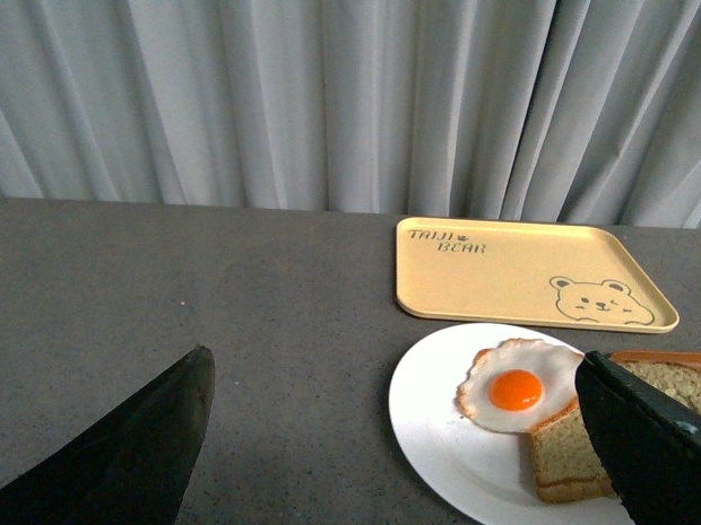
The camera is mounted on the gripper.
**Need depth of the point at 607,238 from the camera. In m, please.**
about 0.634 m

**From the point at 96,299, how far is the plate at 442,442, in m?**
about 0.413 m

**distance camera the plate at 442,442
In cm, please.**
about 35.0 cm

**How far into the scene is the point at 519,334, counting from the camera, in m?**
about 0.429 m

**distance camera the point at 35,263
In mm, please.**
about 589 mm

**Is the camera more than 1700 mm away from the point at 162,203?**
no

